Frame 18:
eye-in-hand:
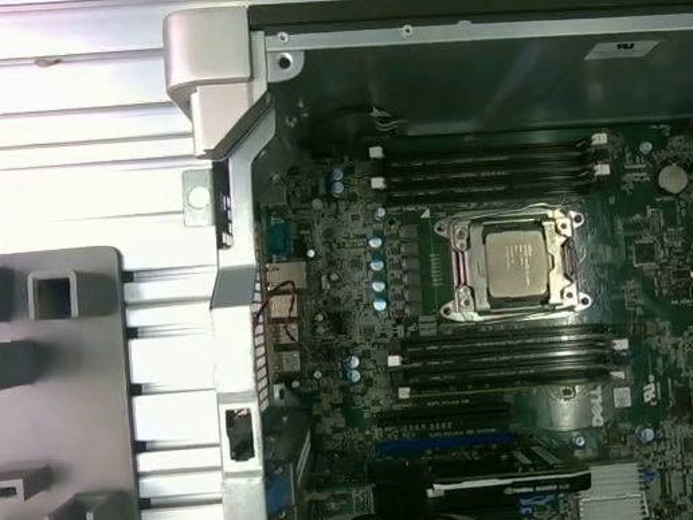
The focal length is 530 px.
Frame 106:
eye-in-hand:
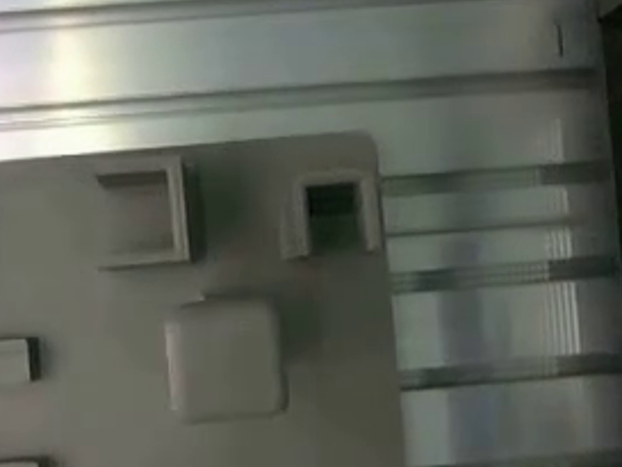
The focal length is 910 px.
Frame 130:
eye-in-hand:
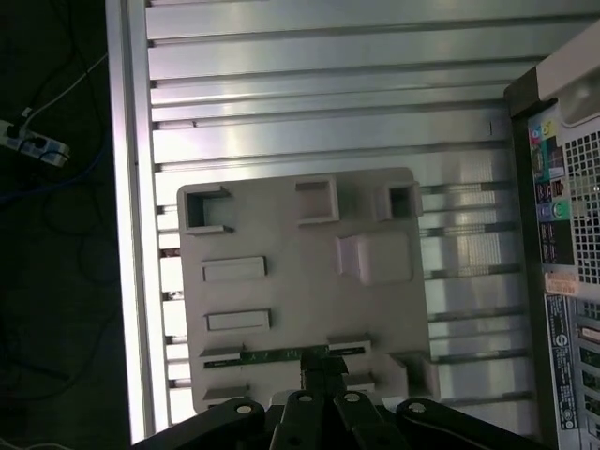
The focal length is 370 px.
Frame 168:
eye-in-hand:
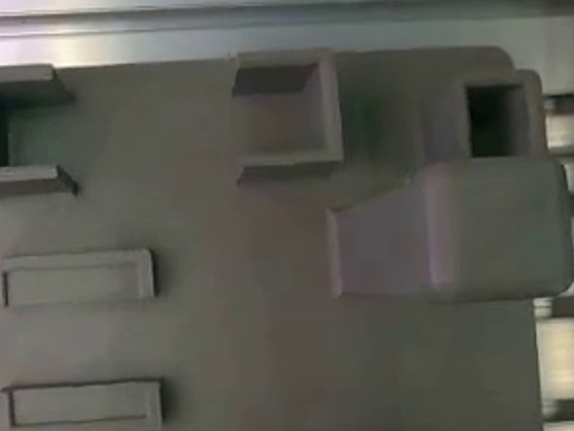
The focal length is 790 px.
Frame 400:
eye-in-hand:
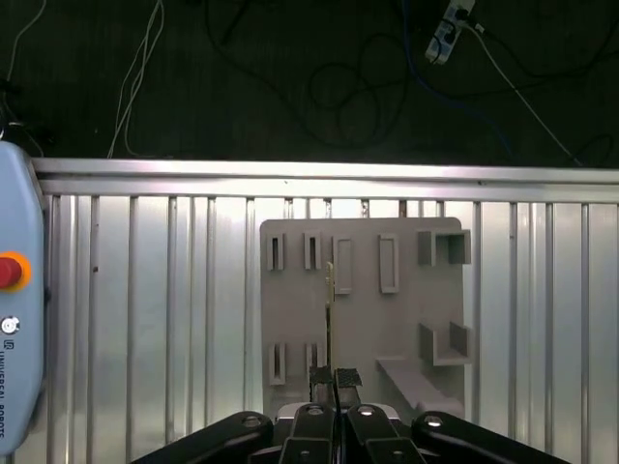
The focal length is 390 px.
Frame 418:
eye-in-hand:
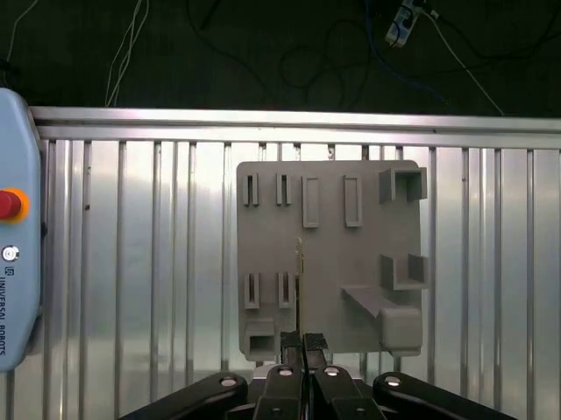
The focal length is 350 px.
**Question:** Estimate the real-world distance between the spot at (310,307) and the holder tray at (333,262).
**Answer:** 5.7 centimeters

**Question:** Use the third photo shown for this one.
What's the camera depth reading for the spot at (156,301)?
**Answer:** 33.8 centimeters

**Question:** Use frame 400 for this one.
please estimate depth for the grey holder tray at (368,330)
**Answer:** 39.0 centimeters

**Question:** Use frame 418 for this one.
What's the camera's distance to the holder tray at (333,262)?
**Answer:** 39.1 centimeters

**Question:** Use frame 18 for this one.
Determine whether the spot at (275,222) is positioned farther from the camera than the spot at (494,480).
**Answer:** Yes

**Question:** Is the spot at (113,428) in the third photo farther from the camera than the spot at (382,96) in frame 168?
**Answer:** Yes

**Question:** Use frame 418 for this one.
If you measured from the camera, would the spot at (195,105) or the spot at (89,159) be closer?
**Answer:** The spot at (89,159)

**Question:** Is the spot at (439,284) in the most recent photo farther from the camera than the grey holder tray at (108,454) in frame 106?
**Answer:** Yes

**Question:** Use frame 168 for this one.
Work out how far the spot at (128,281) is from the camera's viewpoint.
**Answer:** 27.8 centimeters

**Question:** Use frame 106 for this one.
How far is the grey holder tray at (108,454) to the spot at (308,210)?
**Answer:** 12.4 centimeters

